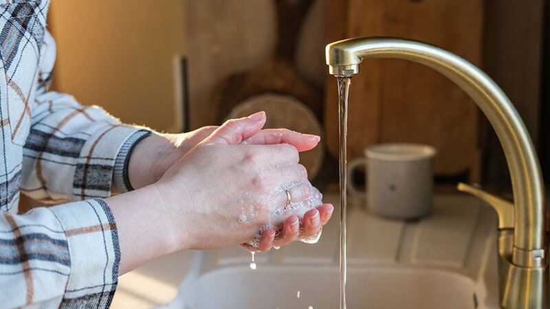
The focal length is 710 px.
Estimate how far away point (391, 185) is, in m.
1.134
